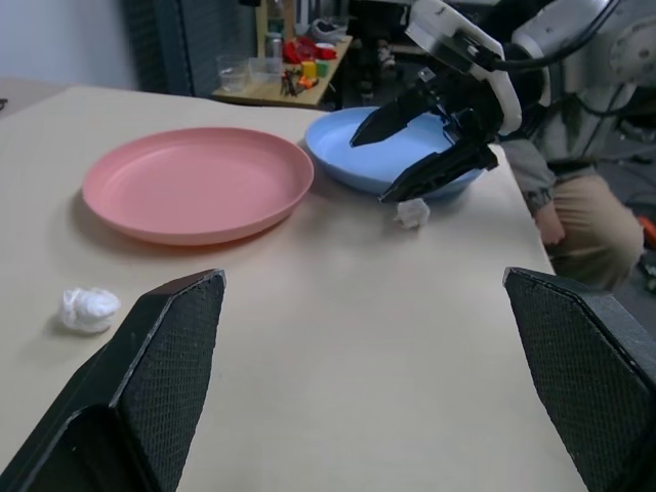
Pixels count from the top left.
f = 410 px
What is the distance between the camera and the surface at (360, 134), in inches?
In this image, the depth of the surface at (360, 134) is roughly 13.8 inches.

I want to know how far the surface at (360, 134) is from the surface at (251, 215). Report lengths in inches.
The 3D distance between the surface at (360, 134) and the surface at (251, 215) comes to 4.6 inches.

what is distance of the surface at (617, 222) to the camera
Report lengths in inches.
The surface at (617, 222) lies at roughly 34.7 inches from the camera.

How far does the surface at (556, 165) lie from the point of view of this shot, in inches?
The camera is separated from the surface at (556, 165) by 38.0 inches.

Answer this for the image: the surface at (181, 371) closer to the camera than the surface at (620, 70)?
yes

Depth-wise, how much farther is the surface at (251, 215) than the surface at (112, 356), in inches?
Subtracting the depth of the surface at (112, 356) from that of the surface at (251, 215) gives 10.6 inches.

